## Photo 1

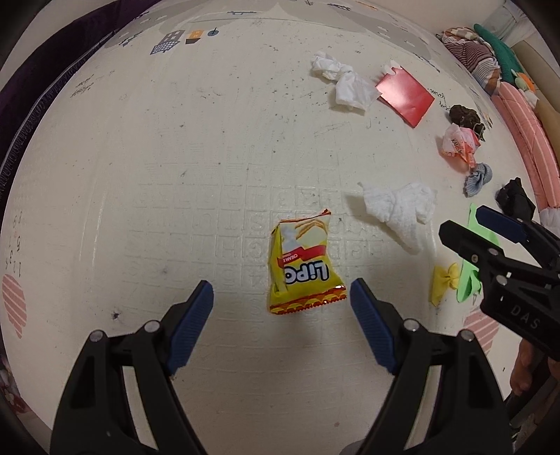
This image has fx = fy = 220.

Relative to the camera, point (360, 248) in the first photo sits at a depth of 8.0in.
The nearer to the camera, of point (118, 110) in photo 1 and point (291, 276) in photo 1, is point (291, 276) in photo 1.
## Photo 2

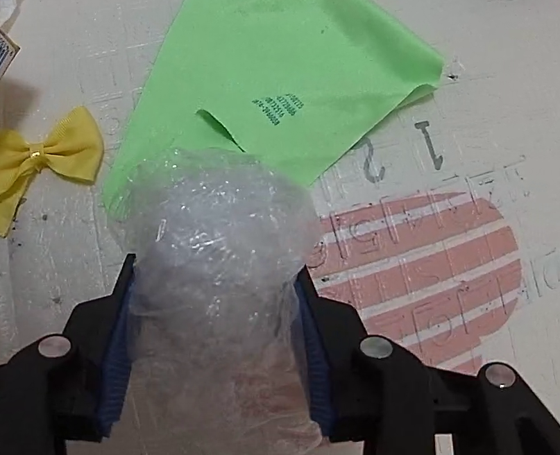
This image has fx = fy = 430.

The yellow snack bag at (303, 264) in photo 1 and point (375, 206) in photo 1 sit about 3.6in from each other.
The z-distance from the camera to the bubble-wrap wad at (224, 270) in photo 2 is 4.7in.
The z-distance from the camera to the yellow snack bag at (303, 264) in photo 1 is 6.5in.
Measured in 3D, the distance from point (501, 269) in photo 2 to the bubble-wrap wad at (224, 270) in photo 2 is 5.6in.
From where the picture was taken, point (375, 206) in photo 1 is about 7.6in away.
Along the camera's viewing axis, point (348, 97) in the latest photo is 7.3in out.
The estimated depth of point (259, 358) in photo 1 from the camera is 6.5in.
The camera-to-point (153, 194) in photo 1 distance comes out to 7.5in.
